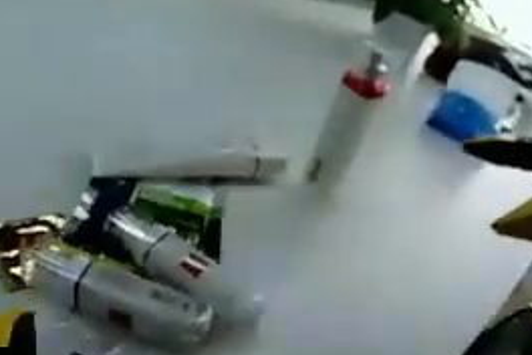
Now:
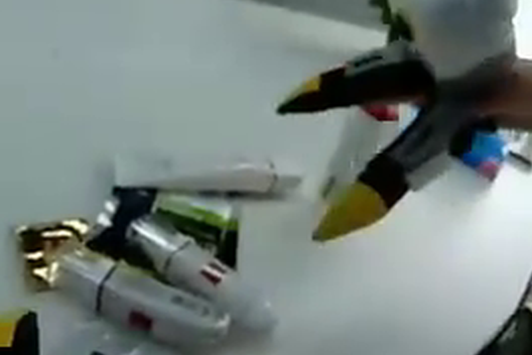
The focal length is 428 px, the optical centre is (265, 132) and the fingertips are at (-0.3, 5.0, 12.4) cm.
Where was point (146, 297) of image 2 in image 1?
[124, 293]
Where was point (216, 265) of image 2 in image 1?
[197, 256]
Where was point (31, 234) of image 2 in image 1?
[6, 232]
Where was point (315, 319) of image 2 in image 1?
[303, 309]
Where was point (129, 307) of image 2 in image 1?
[107, 305]
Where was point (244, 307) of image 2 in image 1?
[227, 300]
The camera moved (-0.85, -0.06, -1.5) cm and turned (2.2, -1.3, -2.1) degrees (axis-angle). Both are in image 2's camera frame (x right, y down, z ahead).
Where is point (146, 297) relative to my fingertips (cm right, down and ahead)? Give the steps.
Match in image 1: (124, 293)
Lens distortion: too large to triangulate
Estimated depth ~ 24.2 cm
Right of the camera ~ -7.3 cm
Down from the camera ~ 10.1 cm
Offset = (right, down, depth) - fingertips = (-7.3, 10.1, 24.2) - (-0.3, 5.0, 12.4) = (-7.0, 5.1, 11.8) cm
Would closing now pinch that exact spot? no
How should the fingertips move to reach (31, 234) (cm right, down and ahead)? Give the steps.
Match in image 1: (6, 232)
Lens distortion: too large to triangulate
Estimated depth ~ 27.8 cm
Right of the camera ~ -17.5 cm
Down from the camera ~ 7.6 cm
Offset = (right, down, depth) - fingertips = (-17.5, 7.6, 27.8) - (-0.3, 5.0, 12.4) = (-17.2, 2.6, 15.4) cm
Would closing now pinch that exact spot? no
